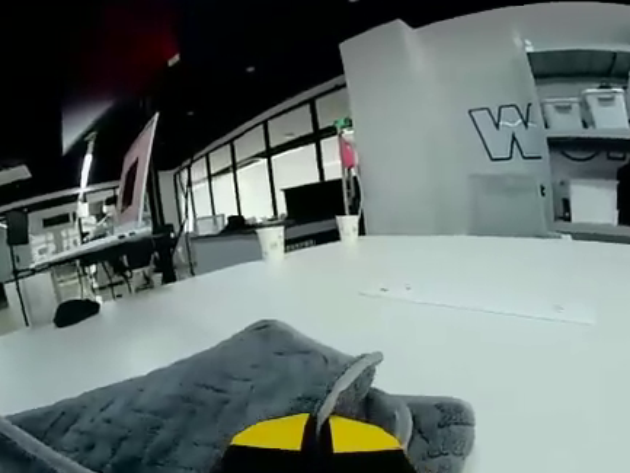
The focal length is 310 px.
Q1. In three-dimensional space, how far apart are pixel (138,389) and pixel (379,432) (cm)?
A1. 14.5

Q2. When you look at this picture and think about how far things are from the camera, which would you say is nearer, pixel (347,421) or pixel (454,92)?
A2. pixel (347,421)

Q3. what's the real distance pixel (182,334) to pixel (358,187)
(in cm)
A3. 256.8

Q4. Now determine: pixel (182,334) or pixel (358,187), which is farther from the camera?
A4. pixel (358,187)

